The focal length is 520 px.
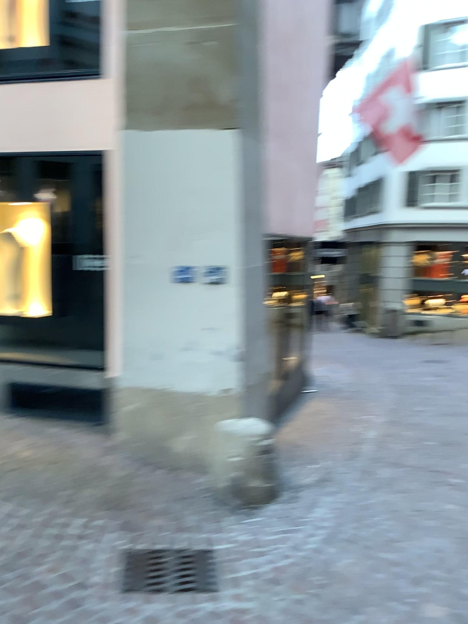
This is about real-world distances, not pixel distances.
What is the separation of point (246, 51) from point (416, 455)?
3737 mm

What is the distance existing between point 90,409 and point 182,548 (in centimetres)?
170

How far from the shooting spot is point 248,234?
3.57 metres

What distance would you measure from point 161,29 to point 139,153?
86 cm

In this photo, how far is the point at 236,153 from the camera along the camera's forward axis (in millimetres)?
3533

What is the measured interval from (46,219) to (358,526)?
356cm

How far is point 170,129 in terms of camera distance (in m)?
3.63

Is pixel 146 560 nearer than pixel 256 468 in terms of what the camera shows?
Yes

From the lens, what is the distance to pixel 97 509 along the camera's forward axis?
3123mm

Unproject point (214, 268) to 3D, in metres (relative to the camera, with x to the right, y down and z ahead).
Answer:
(-0.13, -0.26, 3.63)

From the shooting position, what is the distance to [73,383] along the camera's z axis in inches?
164

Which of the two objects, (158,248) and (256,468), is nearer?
(256,468)

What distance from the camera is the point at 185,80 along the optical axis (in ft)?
11.7

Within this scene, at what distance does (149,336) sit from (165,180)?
113 centimetres

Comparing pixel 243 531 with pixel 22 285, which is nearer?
pixel 243 531

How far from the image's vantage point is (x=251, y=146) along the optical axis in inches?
138

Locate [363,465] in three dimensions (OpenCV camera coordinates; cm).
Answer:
(111, 137, 442)

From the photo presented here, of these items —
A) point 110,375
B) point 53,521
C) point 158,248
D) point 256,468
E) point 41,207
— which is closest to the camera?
point 53,521

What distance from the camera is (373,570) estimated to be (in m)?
2.74

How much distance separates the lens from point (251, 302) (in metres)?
3.61

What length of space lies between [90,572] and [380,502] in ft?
6.76

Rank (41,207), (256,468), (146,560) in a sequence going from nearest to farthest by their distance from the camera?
(146,560), (256,468), (41,207)

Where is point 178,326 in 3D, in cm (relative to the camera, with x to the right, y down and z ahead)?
(-40, 15, 373)
